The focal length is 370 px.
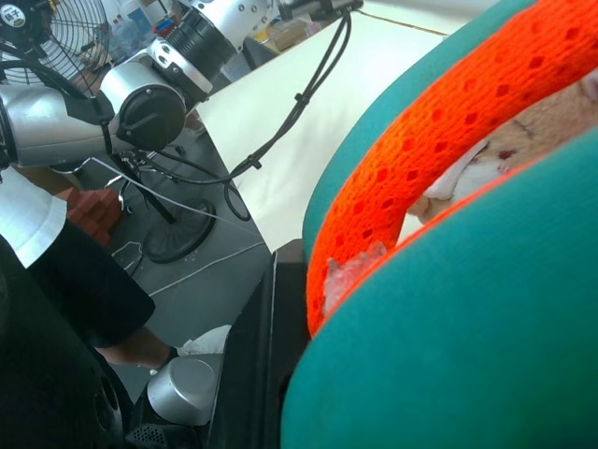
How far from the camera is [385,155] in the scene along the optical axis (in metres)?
0.057

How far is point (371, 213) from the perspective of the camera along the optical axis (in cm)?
6.0

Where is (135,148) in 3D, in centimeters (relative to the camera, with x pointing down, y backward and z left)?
(-6.8, -33.1, 14.3)

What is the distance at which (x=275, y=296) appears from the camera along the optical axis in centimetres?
6.9

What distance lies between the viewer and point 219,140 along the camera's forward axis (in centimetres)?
59.6

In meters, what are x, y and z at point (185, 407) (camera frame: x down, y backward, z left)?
(0.204, -0.407, 0.120)

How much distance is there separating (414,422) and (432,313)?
0.015 metres

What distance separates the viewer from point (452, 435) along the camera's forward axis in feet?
0.161

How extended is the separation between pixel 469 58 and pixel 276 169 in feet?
1.438

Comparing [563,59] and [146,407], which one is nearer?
[563,59]

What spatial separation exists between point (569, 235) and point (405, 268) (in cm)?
2.0

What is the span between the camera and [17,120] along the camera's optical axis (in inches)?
11.07

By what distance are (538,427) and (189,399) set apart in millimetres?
428

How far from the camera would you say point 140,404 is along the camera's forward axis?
1.337 feet

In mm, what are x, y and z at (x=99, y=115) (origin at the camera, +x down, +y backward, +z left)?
(-91, -308, 164)

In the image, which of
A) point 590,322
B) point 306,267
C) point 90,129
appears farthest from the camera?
point 90,129

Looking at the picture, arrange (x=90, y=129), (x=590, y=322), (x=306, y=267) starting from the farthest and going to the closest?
1. (x=90, y=129)
2. (x=306, y=267)
3. (x=590, y=322)

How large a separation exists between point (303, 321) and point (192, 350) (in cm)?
117.6

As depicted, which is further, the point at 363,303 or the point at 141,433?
the point at 141,433

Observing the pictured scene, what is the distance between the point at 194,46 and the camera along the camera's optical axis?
317mm

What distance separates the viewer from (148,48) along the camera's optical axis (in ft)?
1.062
